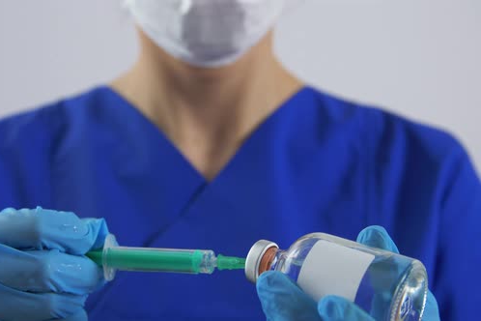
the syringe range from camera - 49.7 centimeters
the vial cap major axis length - 2.0 centimeters
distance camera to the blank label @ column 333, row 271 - 45.0 centimeters
